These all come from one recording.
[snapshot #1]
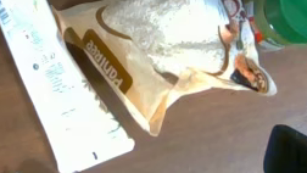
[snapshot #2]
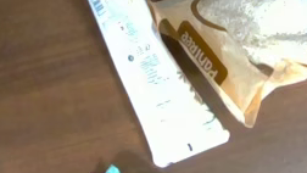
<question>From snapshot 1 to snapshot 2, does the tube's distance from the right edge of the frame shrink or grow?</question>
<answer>Shrink</answer>
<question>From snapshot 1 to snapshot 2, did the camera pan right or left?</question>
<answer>Left</answer>
